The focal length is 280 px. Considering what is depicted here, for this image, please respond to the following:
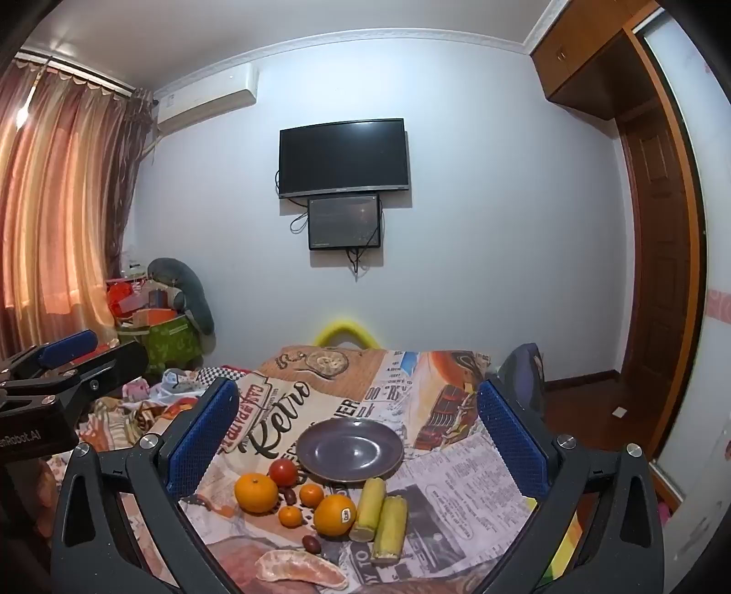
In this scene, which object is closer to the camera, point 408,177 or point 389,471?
point 389,471

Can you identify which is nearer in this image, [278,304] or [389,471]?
[389,471]

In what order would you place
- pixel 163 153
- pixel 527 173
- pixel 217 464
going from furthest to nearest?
pixel 163 153 > pixel 527 173 > pixel 217 464

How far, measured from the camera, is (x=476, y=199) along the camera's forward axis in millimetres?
1435

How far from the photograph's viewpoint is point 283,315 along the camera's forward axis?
1659mm

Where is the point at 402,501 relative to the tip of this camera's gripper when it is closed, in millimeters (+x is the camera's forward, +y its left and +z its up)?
(193, -62, -241)

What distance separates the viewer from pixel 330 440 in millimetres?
507

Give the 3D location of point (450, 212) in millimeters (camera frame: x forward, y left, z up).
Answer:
(1465, -521, 507)

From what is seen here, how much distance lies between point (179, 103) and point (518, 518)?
255.4 cm

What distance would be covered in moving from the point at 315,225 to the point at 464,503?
141.5 centimetres

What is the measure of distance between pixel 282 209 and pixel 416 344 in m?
1.116

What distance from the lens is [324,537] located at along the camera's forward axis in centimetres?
27.6

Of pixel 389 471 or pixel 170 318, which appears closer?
pixel 389 471

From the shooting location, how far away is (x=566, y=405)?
4.533 ft

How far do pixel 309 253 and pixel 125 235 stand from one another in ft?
5.112

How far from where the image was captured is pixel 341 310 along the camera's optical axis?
1.621 metres

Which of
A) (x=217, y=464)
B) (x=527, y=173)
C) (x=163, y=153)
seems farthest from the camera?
(x=163, y=153)

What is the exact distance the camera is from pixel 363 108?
1406mm

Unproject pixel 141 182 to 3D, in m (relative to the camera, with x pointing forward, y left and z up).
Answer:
(1.623, 1.729, 0.966)

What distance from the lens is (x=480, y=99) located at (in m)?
1.313

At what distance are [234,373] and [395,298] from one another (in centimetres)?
94.4

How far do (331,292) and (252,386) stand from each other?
3.181 feet

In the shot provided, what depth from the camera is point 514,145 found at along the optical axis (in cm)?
134.6

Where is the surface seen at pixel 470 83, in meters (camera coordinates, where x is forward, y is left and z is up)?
(1.296, -0.723, 1.402)

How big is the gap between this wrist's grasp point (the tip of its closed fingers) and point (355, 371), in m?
0.697

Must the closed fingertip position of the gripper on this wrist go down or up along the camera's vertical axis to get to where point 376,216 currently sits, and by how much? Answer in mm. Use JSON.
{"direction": "up", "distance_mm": 489}

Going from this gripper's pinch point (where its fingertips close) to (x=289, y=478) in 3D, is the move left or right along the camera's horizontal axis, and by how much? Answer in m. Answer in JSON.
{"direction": "left", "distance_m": 0.108}
